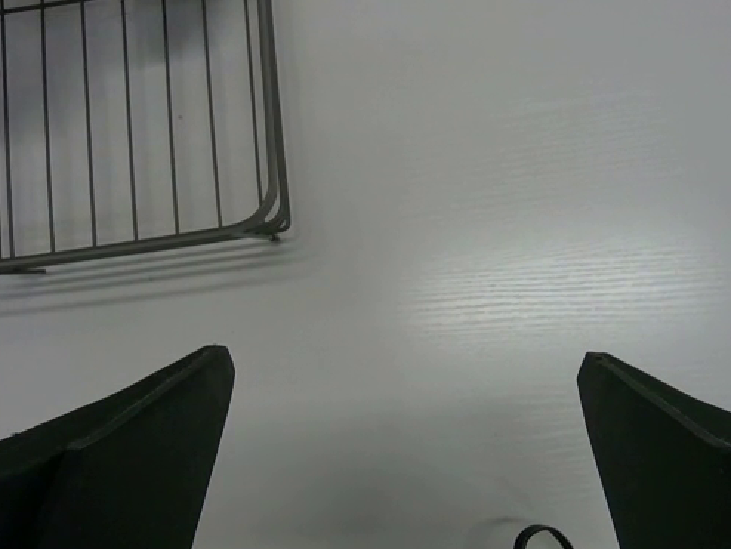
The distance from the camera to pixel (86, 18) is 46 cm.
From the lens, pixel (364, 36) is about 42 cm away.
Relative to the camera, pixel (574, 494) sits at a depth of 36 cm.
